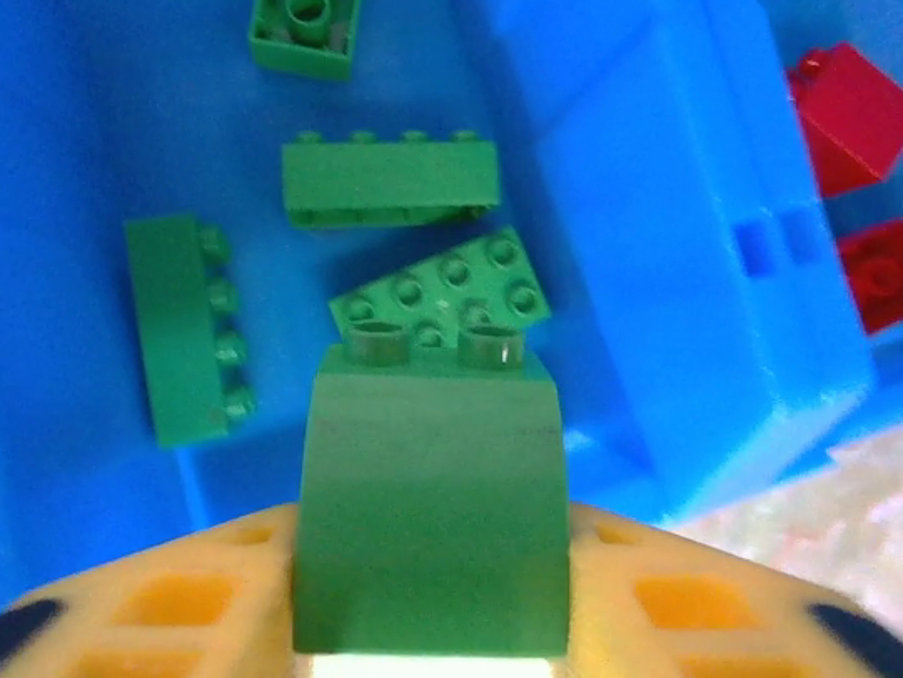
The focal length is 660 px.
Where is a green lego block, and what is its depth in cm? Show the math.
Pixel: (182, 291)
Endpoints: (172, 216), (206, 437)
Apparent size = sqrt((206 - 172)^2 + (437 - 216)^2) = 224 px
Real size ≈ 6.2 cm
Depth = focal length * real size / apparent size = 660 * 6.2 / 224 = 18.3 cm
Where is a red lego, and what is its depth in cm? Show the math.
Pixel: (858, 116)
Endpoints: (840, 44), (881, 180)
Apparent size = sqrt((881 - 840)^2 + (180 - 44)^2) = 142 px
Real size ≈ 4.8 cm
Depth = focal length * real size / apparent size = 660 * 4.8 / 142 = 22.3 cm
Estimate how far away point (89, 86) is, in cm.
21.1
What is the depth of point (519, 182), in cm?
21.4
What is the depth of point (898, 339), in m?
0.235
